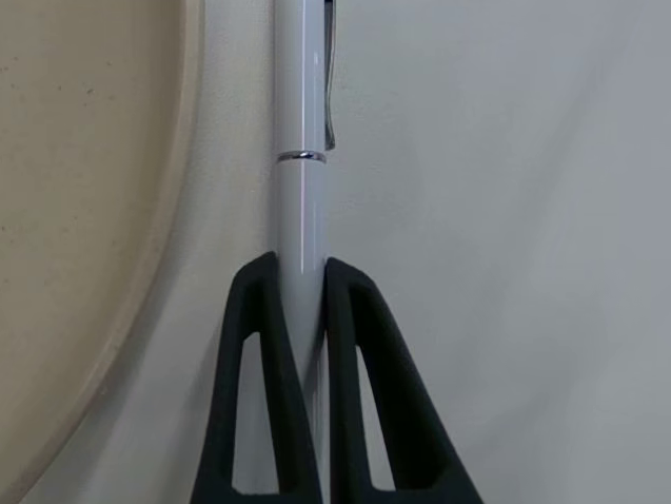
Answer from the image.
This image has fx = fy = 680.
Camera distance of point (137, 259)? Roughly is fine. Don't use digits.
Eleven centimetres.

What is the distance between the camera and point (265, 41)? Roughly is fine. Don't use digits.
Thirteen centimetres.

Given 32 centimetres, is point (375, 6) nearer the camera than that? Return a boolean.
True

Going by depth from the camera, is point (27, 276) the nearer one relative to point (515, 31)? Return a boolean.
True

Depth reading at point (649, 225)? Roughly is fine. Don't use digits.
Sixteen centimetres.

